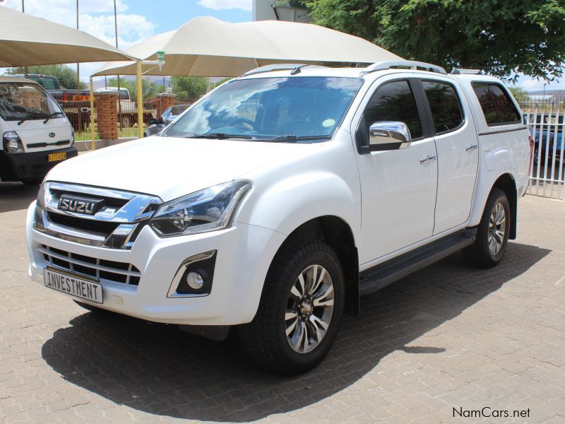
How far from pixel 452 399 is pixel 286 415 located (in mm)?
1008

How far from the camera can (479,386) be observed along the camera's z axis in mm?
3639

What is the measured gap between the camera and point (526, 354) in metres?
4.14

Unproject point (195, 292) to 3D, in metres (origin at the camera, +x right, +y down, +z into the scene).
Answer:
(-0.47, 0.44, 3.17)

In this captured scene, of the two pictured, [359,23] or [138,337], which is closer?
[138,337]

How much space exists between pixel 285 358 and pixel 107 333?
5.14 feet

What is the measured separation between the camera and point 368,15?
1861cm

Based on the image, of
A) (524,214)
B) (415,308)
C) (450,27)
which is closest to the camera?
(415,308)

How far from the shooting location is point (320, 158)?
378 centimetres

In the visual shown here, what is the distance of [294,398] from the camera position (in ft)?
11.3

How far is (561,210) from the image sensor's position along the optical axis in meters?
10.1

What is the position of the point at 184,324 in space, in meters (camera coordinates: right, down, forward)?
(-0.55, 0.63, 3.31)

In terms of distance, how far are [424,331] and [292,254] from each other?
1634mm

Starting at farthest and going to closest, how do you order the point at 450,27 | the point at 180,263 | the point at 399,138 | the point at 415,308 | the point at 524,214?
the point at 450,27 → the point at 524,214 → the point at 415,308 → the point at 399,138 → the point at 180,263

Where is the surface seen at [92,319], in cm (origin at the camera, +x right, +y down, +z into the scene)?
(-149, 84, 461)

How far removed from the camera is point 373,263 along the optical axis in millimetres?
4281

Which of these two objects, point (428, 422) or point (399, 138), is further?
point (399, 138)

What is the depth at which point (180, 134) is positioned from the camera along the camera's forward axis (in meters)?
4.66

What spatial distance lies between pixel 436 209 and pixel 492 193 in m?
1.36

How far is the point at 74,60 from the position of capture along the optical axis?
14.8 m

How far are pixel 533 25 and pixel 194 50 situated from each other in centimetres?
893

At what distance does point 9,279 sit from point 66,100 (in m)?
21.5

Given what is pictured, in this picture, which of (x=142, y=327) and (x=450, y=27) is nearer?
(x=142, y=327)
